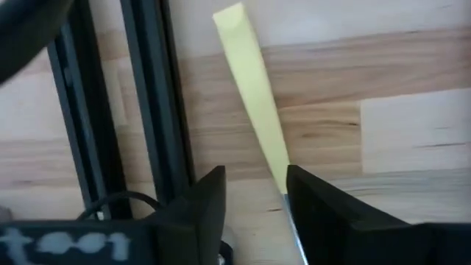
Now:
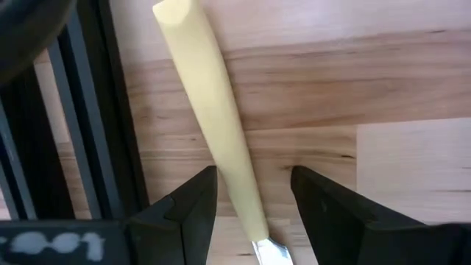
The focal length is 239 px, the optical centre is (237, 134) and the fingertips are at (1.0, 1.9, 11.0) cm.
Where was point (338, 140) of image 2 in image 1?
[346, 112]
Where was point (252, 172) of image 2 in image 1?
[284, 144]
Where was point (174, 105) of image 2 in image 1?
[218, 91]
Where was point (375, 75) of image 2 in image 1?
[370, 64]
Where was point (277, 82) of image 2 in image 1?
[297, 70]
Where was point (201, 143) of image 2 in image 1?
[240, 120]
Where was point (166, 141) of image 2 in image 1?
[210, 120]
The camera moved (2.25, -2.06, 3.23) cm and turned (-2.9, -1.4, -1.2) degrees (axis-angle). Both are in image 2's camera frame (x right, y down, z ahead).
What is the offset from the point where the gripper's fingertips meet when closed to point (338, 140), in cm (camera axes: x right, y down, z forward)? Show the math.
In image 1: (346, 112)
Lens distortion: small
Corrected for the turn = (346, 112) rotated by (2.9, 1.4, 1.2) degrees = (354, 102)
Parallax in y = 102 - 140 = -38 px
Pixels from centre = 102 - 134 = -32 px
Depth = (focal length × move down - pixels from centre × move ahead) / parallax = (239 × (-2.06) - (-32) × 3.23) / (-38) = (-492.34 - (-103.36)) / (-38) = -388.98 / (-38) = 10.2 cm
Right of the camera = (x - centre x) × depth / focal length = (338 - 237) × 10.2 / 239 = 4.3 cm
Down from the camera = (y - centre y) × depth / focal length = (140 - 134) × 10.2 / 239 = 0.3 cm
Offset = (right, down, depth) - fingertips = (4.3, 0.3, 10.2) - (1.0, 1.9, 11.0) = (3.3, -1.6, -0.8) cm
Between the fingers? no
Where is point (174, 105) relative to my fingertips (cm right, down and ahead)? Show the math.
In image 1: (218, 91)
Lens distortion: small
Corrected for the turn = (218, 91) rotated by (2.9, 1.4, 1.2) degrees = (225, 78)
Parallax in x = 225 - 174 = 51 px
Pixels from centre = 225 - 237 = -12 px
Depth = (focal length × move right - pixels from centre × move ahead) / parallax = (239 × 2.25 - (-12) × 3.23) / 51 = (537.75 - (-38.76)) / 51 = 576.51 / 51 = 11.3 cm
Right of the camera = (x - centre x) × depth / focal length = (174 - 237) × 11.3 / 239 = -3.0 cm
Down from the camera = (y - centre y) × depth / focal length = (105 - 134) × 11.3 / 239 = -1.4 cm
Offset = (right, down, depth) - fingertips = (-3.0, -1.4, 11.3) - (1.0, 1.9, 11.0) = (-4.0, -3.3, 0.3) cm
Between the fingers? no
